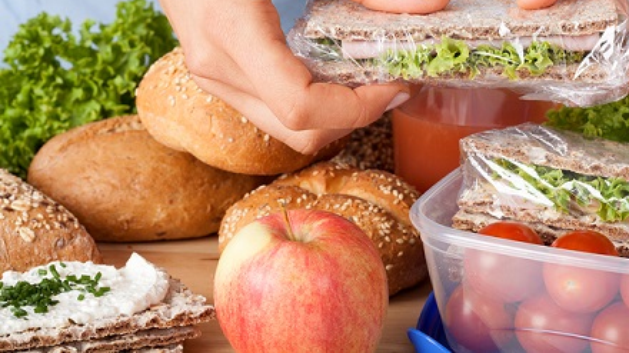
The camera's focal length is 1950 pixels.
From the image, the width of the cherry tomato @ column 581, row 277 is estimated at 2.8 cm.
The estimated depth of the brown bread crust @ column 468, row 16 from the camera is 77.9 cm.
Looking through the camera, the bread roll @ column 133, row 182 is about 86.0 cm away.
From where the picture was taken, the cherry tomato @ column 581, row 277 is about 72.1 cm away.
